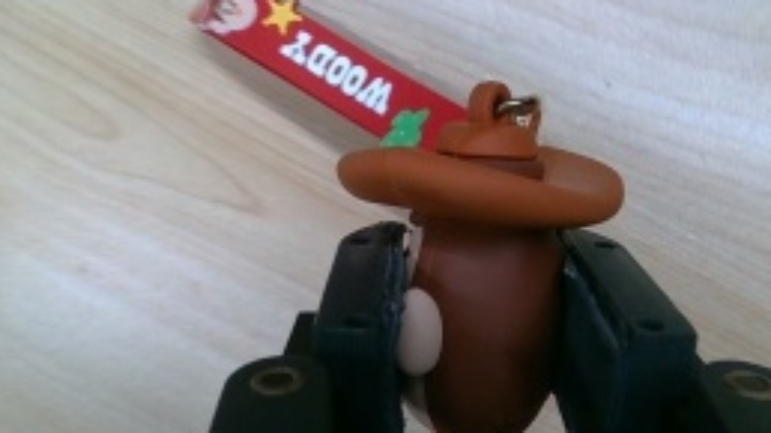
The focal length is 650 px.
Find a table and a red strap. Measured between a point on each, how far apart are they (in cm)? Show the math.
Table: at (760, 64), depth ≈ 17.7 cm
Red strap: at (333, 67), depth ≈ 17.7 cm
Difference across the image ≈ 11.7 cm
Depth difference = 17.7 - 17.7 = 0.0 cm
Distance = √(difference across the image² + depth difference²) = √(11.7² + 0.0²) = 11.7 cm
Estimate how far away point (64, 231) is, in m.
0.190
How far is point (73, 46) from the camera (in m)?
0.190
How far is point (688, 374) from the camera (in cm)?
7.4
